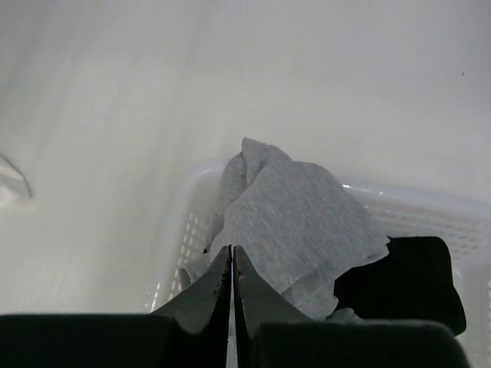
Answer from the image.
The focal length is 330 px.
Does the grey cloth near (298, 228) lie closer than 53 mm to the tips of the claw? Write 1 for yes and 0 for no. 0
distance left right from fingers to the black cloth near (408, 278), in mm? right: 150
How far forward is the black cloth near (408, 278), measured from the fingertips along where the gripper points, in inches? 2.1
